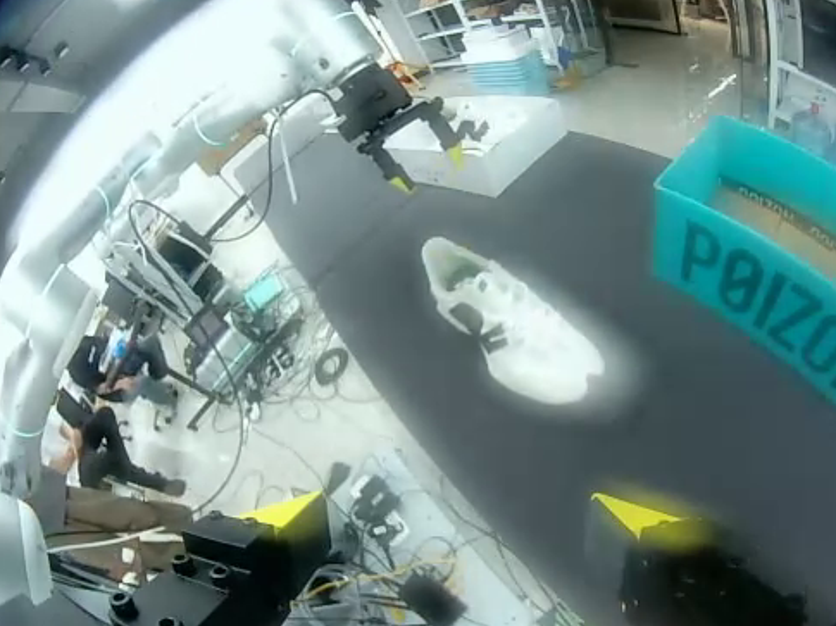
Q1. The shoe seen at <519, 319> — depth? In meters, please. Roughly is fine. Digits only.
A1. 0.42

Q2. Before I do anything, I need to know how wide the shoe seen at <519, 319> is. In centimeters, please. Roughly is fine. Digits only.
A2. 9

